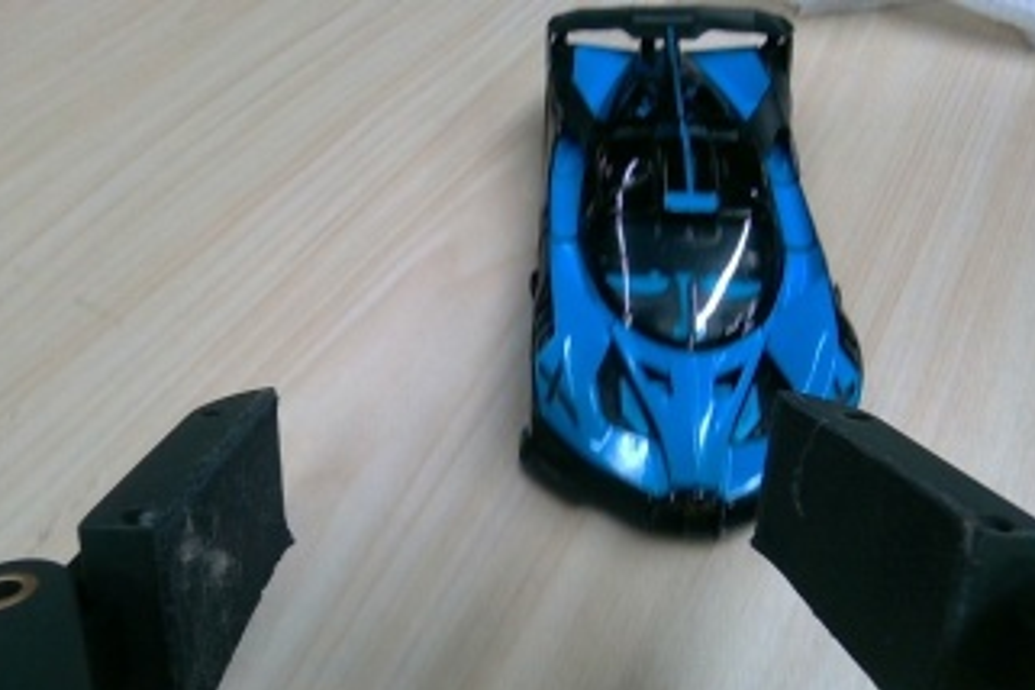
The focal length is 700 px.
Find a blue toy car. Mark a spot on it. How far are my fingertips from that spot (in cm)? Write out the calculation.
Where the fingertips would meet: pixel (520, 433), depth ≈ 11.4 cm
Blue toy car: pixel (691, 324), depth ≈ 14.8 cm
Forward = object depth − fingertip depth = 14.8 − 11.4 = 3.4 cm
Right of the fingertips ≈ 3.9 cm
Down from the fingertips ≈ -2.1 cm
Distance = √(forward² + right² + down²) = √(3.4² + 3.9² + (-2.1)²) = 5.6 cm
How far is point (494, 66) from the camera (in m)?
0.249
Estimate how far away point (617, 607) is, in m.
0.140
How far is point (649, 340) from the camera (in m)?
0.147
